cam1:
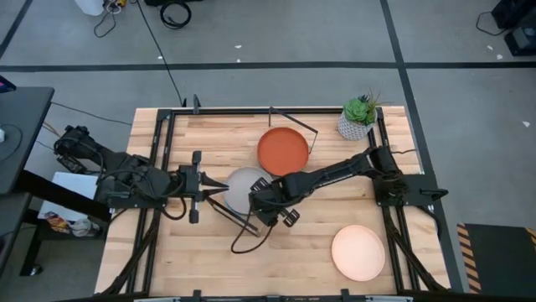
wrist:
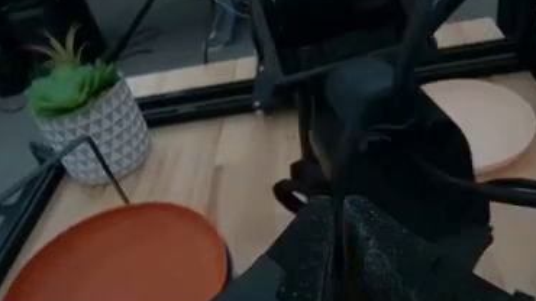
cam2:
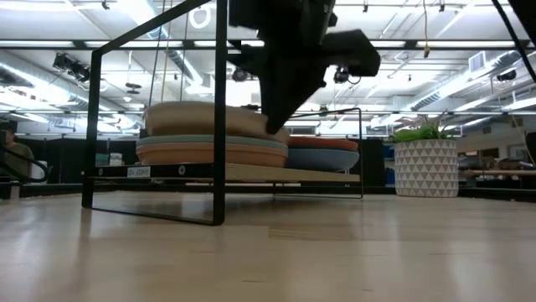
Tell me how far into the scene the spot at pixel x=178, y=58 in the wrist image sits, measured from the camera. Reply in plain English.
The camera is 292.7 centimetres from the spot at pixel x=178, y=58 in the wrist image.
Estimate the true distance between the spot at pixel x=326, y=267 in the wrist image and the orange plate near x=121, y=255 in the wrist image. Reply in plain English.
It's about 43.9 centimetres.
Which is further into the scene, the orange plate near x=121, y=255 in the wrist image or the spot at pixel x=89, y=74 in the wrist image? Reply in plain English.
The spot at pixel x=89, y=74 in the wrist image, by depth.
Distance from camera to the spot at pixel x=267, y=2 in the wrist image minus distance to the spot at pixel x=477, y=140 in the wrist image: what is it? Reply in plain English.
Close to -36.3 centimetres.
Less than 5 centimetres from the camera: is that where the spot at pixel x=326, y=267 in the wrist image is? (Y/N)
N
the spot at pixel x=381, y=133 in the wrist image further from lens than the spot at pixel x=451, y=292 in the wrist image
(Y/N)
Y
